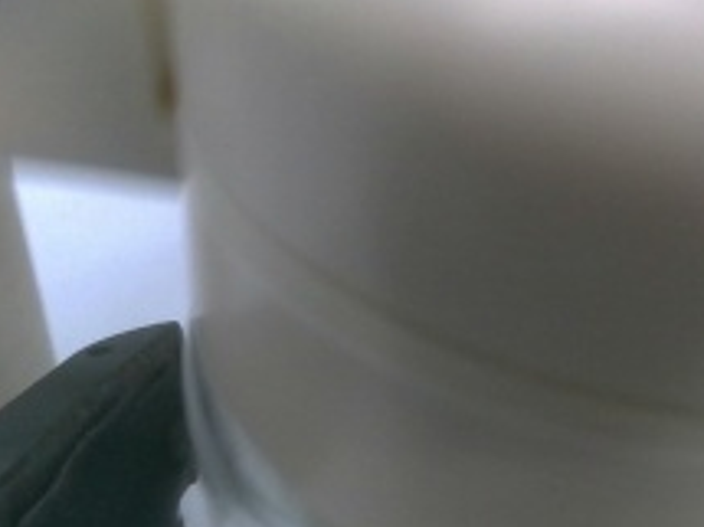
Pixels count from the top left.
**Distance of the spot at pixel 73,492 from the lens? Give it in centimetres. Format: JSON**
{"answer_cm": 7}

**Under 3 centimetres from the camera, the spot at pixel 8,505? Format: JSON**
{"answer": false}

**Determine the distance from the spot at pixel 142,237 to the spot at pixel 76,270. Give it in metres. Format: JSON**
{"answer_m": 0.02}

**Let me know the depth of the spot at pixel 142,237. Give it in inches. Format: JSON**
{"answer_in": 8}

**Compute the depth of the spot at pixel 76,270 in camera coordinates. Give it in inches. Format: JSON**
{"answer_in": 7}

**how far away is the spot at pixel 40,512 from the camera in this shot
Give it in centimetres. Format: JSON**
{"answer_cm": 6}

